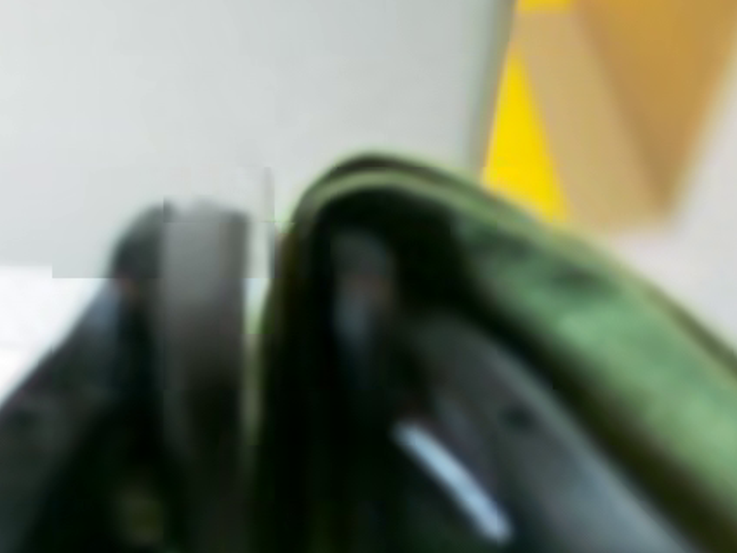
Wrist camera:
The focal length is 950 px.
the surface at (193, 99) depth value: 45.1 cm
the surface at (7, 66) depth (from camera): 43.7 cm
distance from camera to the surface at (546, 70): 70.0 cm
